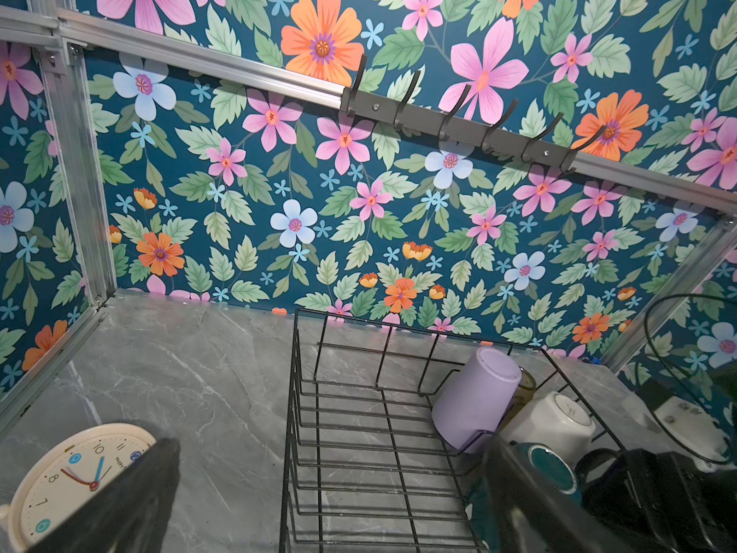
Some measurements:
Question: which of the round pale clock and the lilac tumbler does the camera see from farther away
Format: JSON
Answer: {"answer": "lilac tumbler"}

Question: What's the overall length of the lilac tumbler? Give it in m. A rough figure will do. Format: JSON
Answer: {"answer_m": 0.15}

